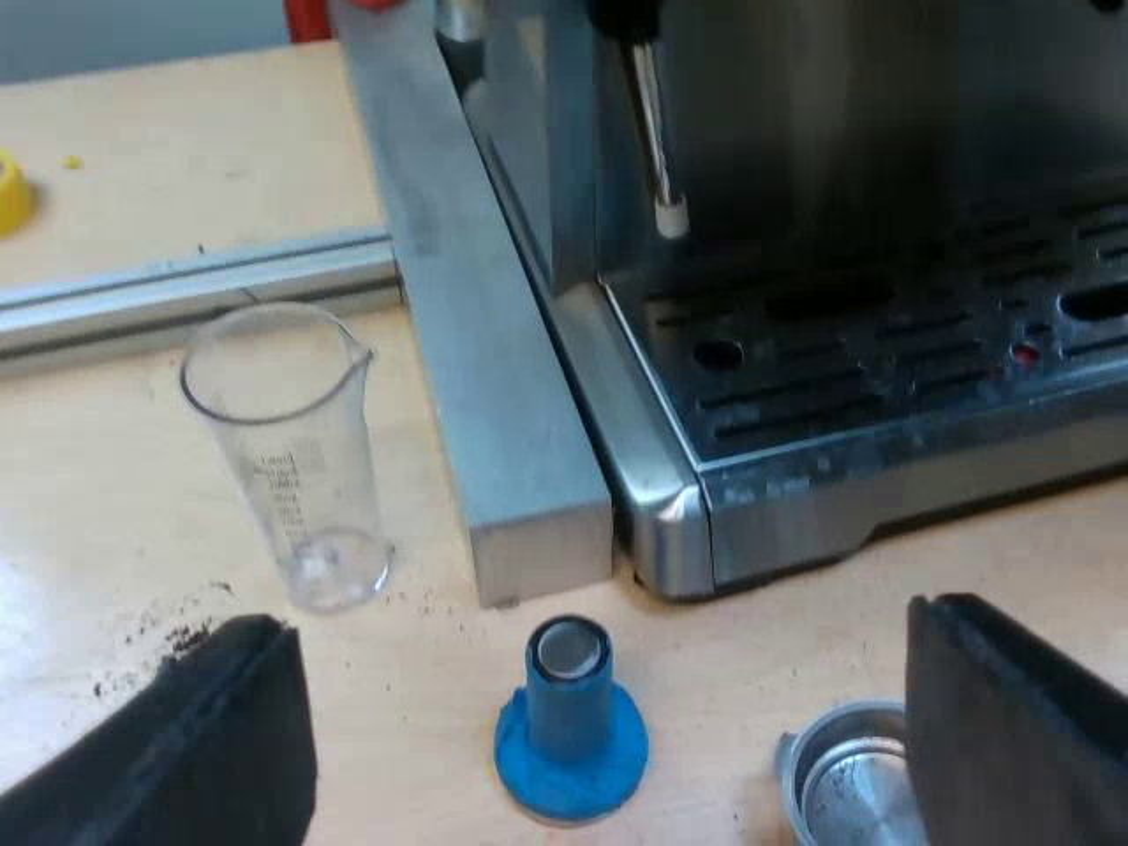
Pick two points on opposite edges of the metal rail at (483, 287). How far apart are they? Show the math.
Actual size ≈ 5.0 cm
Edges: (409, 306), (525, 277)
Apparent size = √((525 - 409)² + (306 - 277)²) = 120 px
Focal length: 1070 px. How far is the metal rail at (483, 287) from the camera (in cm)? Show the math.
Distance from the camera = focal length · actual size / apparent size = 1070 · 5.0 / 120 = 44.6 cm
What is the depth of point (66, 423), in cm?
46.3
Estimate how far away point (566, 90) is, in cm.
38.0
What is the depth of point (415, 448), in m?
0.451
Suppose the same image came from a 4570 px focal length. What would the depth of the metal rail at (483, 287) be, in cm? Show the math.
Distance from the camera = focal length · actual size / apparent size = 4570 · 5.0 / 120 = 190.4 cm
